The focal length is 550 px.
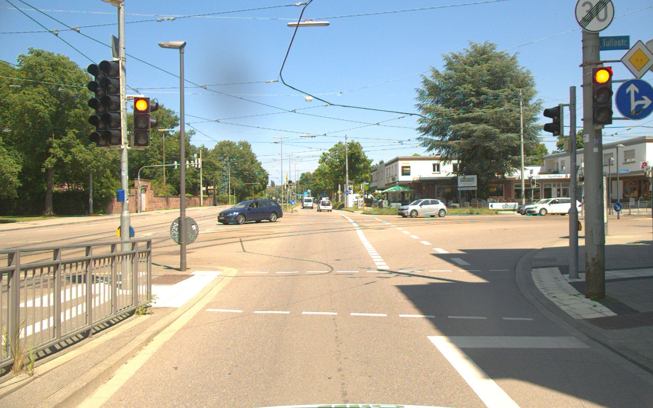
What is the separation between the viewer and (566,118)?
10.6 metres

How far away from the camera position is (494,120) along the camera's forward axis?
6025cm

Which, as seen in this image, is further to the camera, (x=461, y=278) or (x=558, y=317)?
(x=461, y=278)

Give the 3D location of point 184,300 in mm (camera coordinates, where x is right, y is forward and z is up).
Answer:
(-2242, 8332, -1449)

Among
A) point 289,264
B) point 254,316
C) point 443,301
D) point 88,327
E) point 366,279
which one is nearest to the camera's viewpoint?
point 88,327

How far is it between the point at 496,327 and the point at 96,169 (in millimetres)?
49185

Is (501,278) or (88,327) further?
(501,278)

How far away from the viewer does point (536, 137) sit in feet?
201

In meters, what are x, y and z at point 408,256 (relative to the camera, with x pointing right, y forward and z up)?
(2.02, 14.48, -1.41)

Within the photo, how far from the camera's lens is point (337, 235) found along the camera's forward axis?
22987 mm

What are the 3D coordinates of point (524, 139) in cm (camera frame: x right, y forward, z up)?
(2131, 6064, 642)

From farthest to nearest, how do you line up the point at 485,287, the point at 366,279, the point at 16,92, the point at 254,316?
the point at 16,92, the point at 366,279, the point at 485,287, the point at 254,316

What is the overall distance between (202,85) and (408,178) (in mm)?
58894

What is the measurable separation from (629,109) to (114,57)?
8218mm

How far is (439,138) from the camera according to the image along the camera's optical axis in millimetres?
70412

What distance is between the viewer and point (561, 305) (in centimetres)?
801

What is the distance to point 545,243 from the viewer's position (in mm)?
18016

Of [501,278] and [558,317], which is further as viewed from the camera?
[501,278]

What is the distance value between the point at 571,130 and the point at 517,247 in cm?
721

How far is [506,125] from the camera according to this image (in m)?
62.6

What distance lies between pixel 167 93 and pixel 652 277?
111 feet

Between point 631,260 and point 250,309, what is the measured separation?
8.94 m

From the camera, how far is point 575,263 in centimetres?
1045
